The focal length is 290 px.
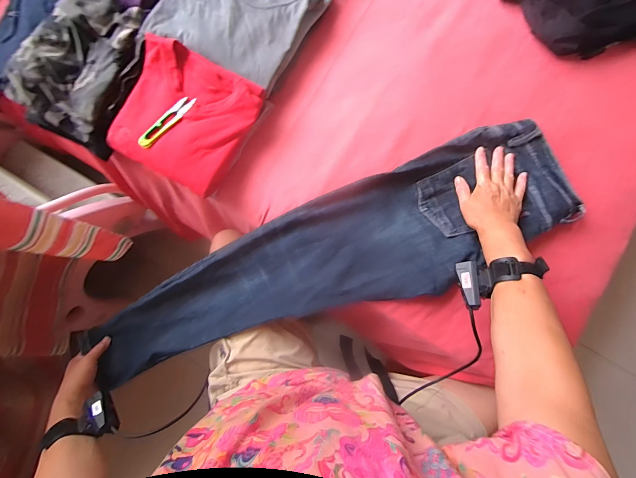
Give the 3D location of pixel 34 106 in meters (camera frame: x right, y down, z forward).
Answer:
(-0.496, -0.231, 0.503)

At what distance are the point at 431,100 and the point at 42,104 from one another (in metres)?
0.71

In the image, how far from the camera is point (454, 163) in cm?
52.5

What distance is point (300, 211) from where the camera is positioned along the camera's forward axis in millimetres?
521

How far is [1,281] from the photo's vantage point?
0.56 metres

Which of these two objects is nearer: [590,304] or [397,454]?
[397,454]

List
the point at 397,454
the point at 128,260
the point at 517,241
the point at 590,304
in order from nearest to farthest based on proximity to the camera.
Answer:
the point at 397,454 < the point at 517,241 < the point at 590,304 < the point at 128,260

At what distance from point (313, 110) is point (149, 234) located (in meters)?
0.70

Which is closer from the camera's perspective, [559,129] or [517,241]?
[517,241]

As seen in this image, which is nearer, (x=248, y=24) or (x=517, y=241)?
(x=517, y=241)

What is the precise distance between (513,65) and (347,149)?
0.36 meters

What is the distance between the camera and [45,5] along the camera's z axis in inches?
21.73

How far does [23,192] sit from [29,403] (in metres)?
0.65

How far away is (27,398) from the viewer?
0.83 meters

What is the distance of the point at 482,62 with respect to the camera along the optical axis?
1.848ft

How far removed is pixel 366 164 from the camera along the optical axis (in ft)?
1.80

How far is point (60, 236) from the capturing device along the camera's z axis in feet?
1.87

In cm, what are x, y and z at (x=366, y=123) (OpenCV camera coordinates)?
(9.4, -22.2, 55.4)

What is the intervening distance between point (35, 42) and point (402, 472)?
832 mm

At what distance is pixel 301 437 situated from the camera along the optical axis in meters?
0.29

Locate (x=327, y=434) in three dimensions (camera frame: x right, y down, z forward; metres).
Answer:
(0.010, 0.198, 0.291)

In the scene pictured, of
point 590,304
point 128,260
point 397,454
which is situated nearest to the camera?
point 397,454

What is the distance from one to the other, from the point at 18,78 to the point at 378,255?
685 mm
